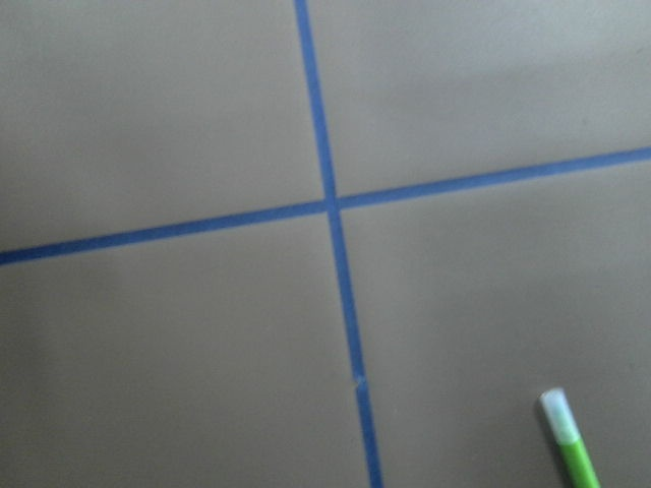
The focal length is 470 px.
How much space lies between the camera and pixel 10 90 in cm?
35.1

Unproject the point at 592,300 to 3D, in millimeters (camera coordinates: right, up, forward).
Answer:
(203, -41, 360)

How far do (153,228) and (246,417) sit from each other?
0.154 metres

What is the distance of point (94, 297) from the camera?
1.128 feet

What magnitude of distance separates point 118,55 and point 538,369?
395 millimetres

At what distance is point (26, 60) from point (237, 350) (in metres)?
0.269

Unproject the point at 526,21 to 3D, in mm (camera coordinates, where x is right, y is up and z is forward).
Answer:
(158, 178, 373)

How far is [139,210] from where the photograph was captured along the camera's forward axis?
35.0 cm

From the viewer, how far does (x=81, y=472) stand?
0.334 metres

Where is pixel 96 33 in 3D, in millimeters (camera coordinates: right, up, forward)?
(-174, 162, 357)

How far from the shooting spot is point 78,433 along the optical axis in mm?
336

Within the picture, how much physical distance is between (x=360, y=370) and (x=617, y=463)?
0.676 ft

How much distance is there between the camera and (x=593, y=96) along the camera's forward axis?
0.371m

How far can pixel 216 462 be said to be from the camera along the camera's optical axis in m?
0.339

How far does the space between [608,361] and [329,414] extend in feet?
0.707

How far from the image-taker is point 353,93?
36.3 centimetres

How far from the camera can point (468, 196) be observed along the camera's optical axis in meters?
0.362

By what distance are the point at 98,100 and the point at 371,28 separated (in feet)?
0.705

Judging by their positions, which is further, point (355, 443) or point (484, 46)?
point (484, 46)

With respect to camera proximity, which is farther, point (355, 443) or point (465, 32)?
point (465, 32)
